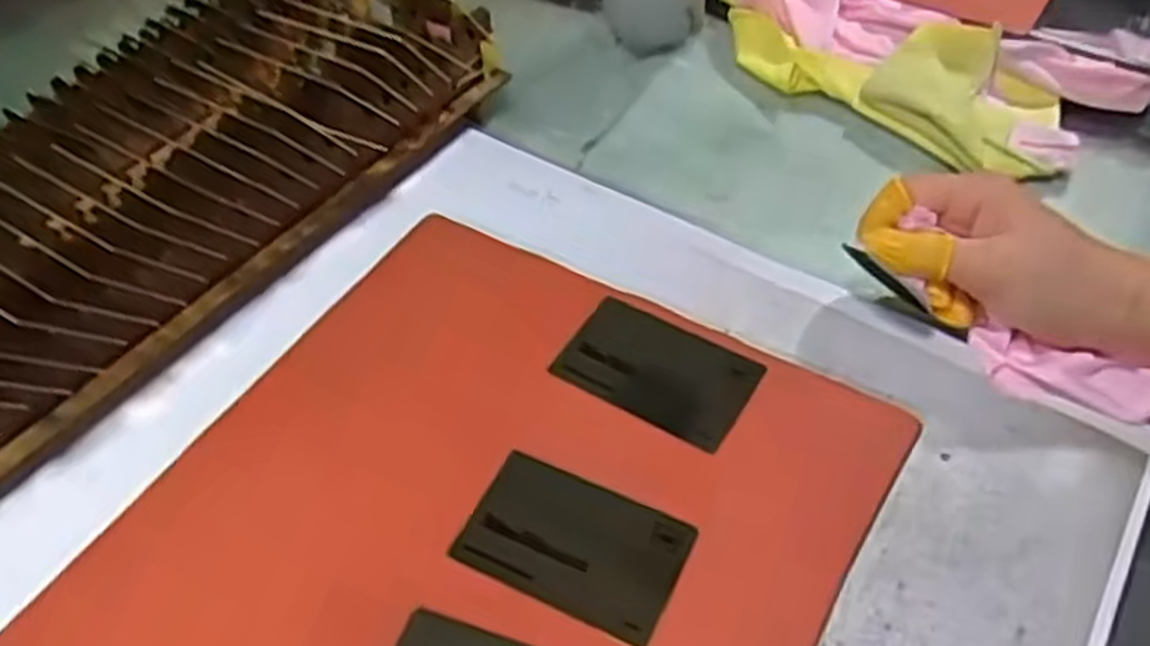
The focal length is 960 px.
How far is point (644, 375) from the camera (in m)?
0.424
